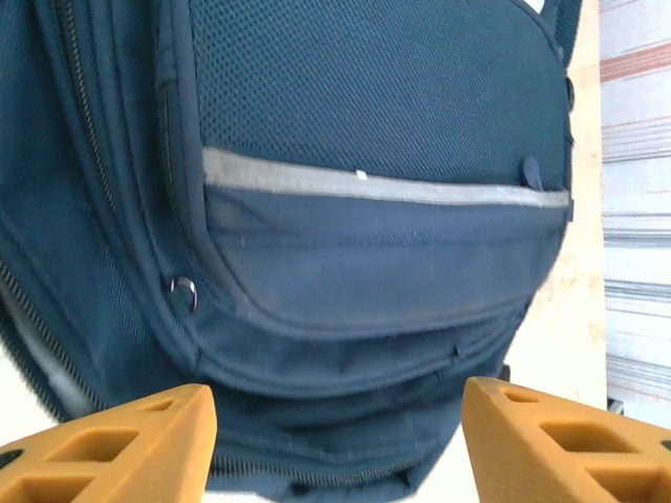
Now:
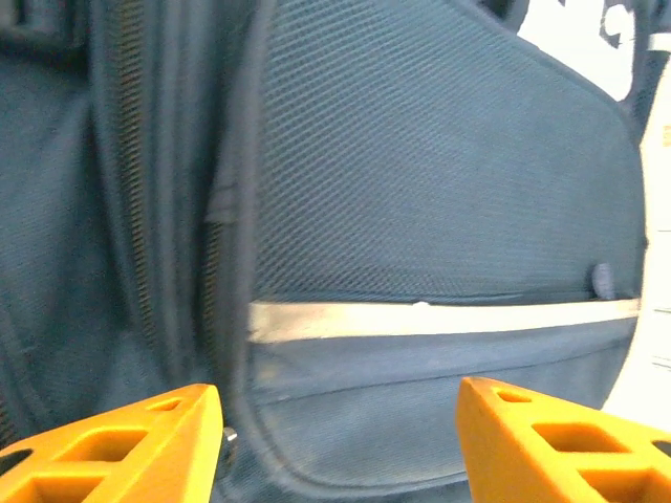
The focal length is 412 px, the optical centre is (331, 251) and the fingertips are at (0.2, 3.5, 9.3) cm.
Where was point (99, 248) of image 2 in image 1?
[49, 112]
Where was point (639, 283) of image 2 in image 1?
[567, 177]
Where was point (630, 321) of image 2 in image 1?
[562, 210]
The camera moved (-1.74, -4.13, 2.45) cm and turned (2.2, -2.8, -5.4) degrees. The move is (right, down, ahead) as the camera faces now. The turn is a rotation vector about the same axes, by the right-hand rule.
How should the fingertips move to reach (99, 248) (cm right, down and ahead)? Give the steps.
In image 1: (49, 112)
Lens distortion: small
With the camera's turn undone = (49, 112) rotated by (-2.2, 2.8, 5.4) degrees = (94, 110)
Shift in y = 110 − 248 = -138 px
Pixels from centre = 110 − 251 = -141 px
Depth = (focal length × move down − pixels from centre × move ahead) / shift = (412 × (-4.13) − (-141) × 2.45) / (-138) = (-1701.56 − (-345.45)) / (-138) = -1356.11 / (-138) = 9.8 cm
Right of the camera = (x − centre x) × depth / focal length = (99 − 331) × 9.8 / 412 = -5.5 cm
Down from the camera = (y − centre y) × depth / focal length = (248 − 251) × 9.8 / 412 = -0.1 cm
From the fingertips = (right, down, depth) − fingertips = (-5.5, -0.1, 9.8) − (0.2, 3.5, 9.3) = (-5.7, -3.6, 0.5) cm
Between the fingers? no
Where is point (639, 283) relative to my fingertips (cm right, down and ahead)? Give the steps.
In image 1: (567, 177)
Lens distortion: small
With the camera's turn undone = (567, 177) rotated by (-2.2, 2.8, 5.4) degrees = (599, 215)
Shift in y = 215 − 283 = -68 px
Pixels from centre = 215 − 251 = -36 px
Depth = (focal length × move down − pixels from centre × move ahead) / shift = (412 × (-4.13) − (-36) × 2.45) / (-68) = (-1701.56 − (-88.2)) / (-68) = -1613.36 / (-68) = 23.7 cm
Right of the camera ≈ 17.9 cm
Down from the camera ≈ 1.9 cm
From the fingertips = (right, down, depth) − fingertips = (17.9, 1.9, 23.7) − (0.2, 3.5, 9.3) = (17.7, -1.6, 14.4) cm
Between the fingers? no
